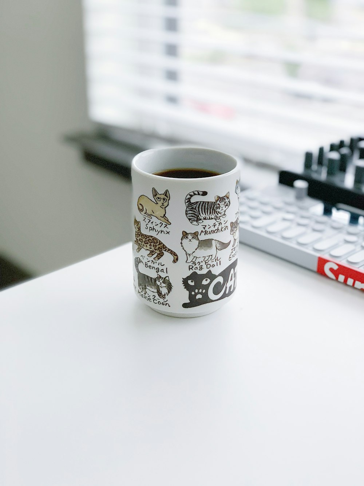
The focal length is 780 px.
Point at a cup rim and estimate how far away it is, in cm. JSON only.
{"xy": [183, 148], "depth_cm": 53.8}
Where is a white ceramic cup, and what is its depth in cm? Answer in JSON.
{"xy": [185, 230], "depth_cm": 49.3}
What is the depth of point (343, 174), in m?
0.657
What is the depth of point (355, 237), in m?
0.583
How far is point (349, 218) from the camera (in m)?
0.623
